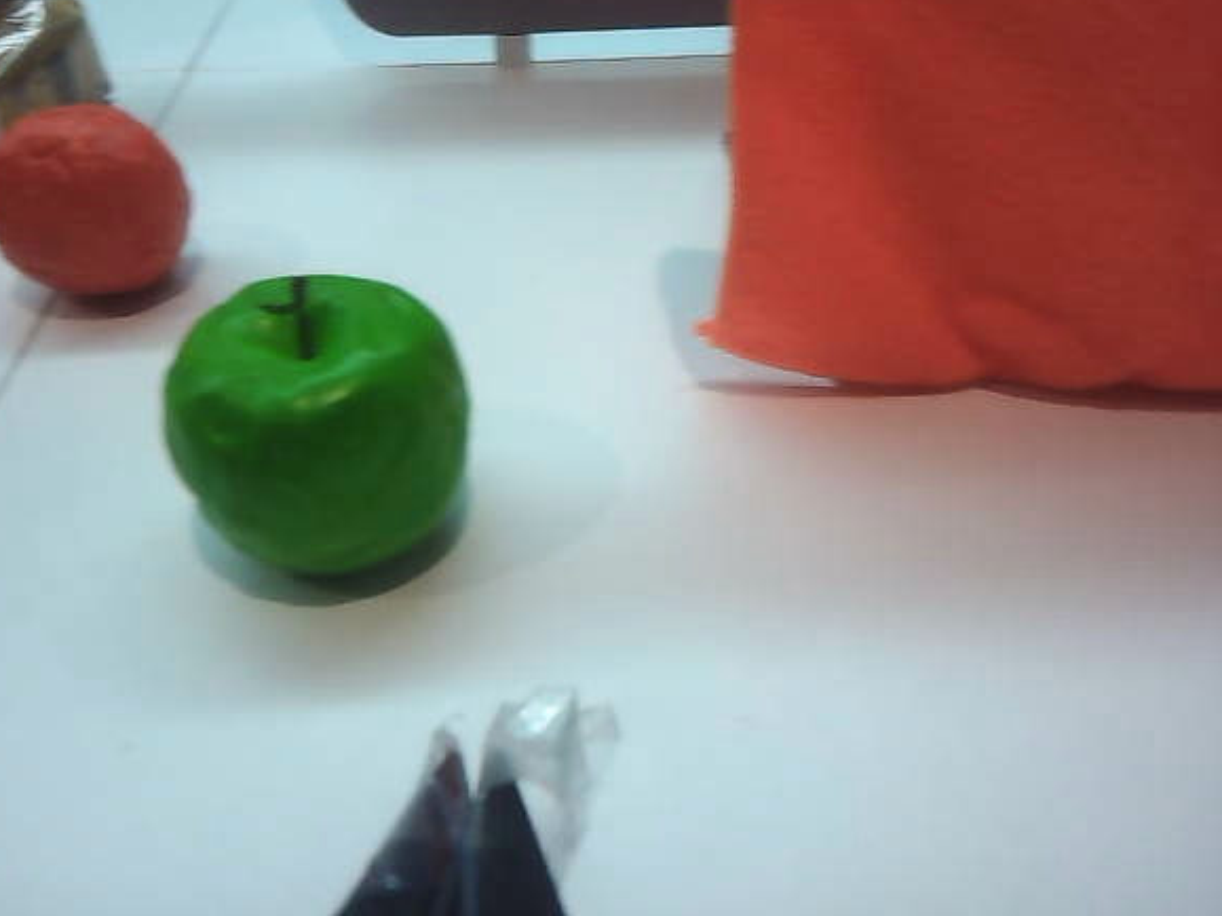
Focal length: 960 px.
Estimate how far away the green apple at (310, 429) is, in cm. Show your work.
Actual size ≈ 7.7 cm
Opposite edges: (163, 429), (469, 429)
Size in the image = 469 - 163 = 306 px
Distance = focal length * actual size / size in the image = 960 * 7.7 / 306 = 24.2 cm
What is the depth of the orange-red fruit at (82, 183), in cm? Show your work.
Actual size ≈ 7.1 cm
Opposite edges: (71, 104), (98, 296)
Size in the image = sqrt((98 - 71)^2 + (296 - 104)^2) = 194 px
Distance = focal length * actual size / size in the image = 960 * 7.1 / 194 = 35.1 cm
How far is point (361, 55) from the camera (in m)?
0.625
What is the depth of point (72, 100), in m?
0.505
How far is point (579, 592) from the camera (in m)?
0.266
